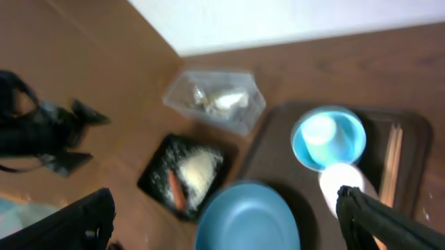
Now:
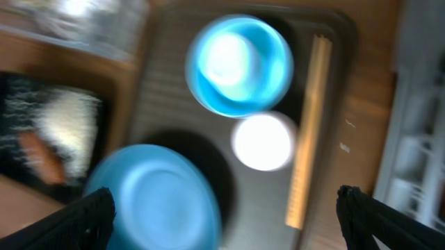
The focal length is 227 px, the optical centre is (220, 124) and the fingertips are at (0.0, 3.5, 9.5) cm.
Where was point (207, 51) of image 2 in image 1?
[306, 124]
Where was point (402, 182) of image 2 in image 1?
out of view
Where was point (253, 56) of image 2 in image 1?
[337, 130]
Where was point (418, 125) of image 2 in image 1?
out of view
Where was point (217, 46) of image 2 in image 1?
[313, 122]
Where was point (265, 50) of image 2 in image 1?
[348, 131]
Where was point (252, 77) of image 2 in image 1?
[336, 143]
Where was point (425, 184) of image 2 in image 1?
out of view
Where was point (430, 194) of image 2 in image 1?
out of view
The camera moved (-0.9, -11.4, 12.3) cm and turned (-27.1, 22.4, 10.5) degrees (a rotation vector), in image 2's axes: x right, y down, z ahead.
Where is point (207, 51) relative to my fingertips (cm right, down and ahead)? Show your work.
Match in image 1: (306, 124)
Lens distortion: small
With the camera's turn undone = (306, 124) rotated by (27.1, -22.4, -10.5) degrees = (205, 2)
Disparity in y = 2 - 51 = -49 px
Pixels from centre = 2 - 124 = -122 px
Depth = (focal length · move down - pixels from centre · move ahead) / disparity = (227 · (-11.4) - (-122) · 12.3) / (-49) = (-2587.8 - (-1500.6)) / (-49) = -1087.2 / (-49) = 22.2 cm
Right of the camera = (x - centre x) · depth / focal length = (207 - 220) · 22.2 / 227 = -1.3 cm
Down from the camera = (y - centre y) · depth / focal length = (51 - 124) · 22.2 / 227 = -7.1 cm
From the fingertips = (right, down, depth) - fingertips = (-1.3, -7.1, 22.2) - (0.0, 3.5, 9.5) = (-1.3, -10.6, 12.7) cm
Between the fingers? no
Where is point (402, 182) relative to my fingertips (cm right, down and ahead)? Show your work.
Match in image 1: out of view, so can't triangulate
Estimated depth ≈ 20.7 cm
Right of the camera ≈ 16.8 cm
Down from the camera ≈ 5.5 cm
From the fingertips = (right, down, depth) - fingertips = (16.8, 5.5, 20.7) - (0.0, 3.5, 9.5) = (16.8, 2.0, 11.2) cm
Between the fingers? no
